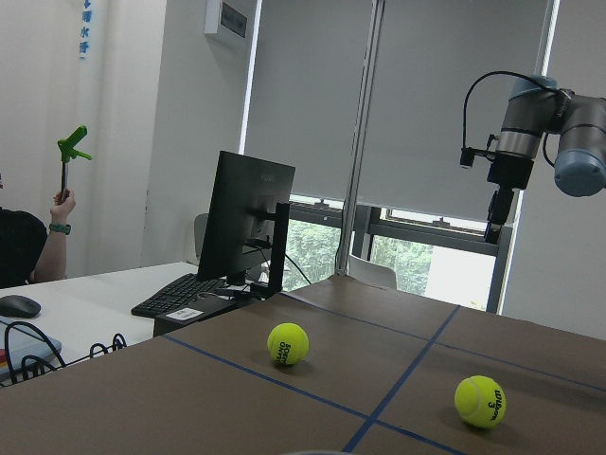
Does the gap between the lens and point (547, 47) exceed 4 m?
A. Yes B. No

B.

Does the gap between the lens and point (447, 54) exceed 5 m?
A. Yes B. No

B.

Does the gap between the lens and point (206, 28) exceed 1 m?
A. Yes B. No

A.

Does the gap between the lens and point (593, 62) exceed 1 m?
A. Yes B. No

A.

